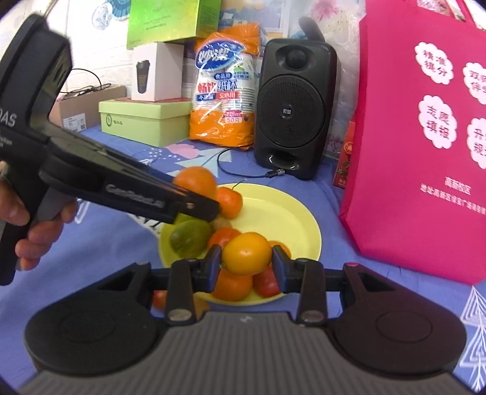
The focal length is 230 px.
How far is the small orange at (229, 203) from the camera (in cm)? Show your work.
Real size ~ 3.8 cm
Edges: (229, 188), (229, 218)
Size in pixels = 218 - 188 = 30 px
Depth = focal length * real size / size in pixels = 230 * 3.8 / 30 = 29.1 cm
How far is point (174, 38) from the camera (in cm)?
39.2
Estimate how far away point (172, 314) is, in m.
0.057
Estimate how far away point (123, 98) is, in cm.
53.2
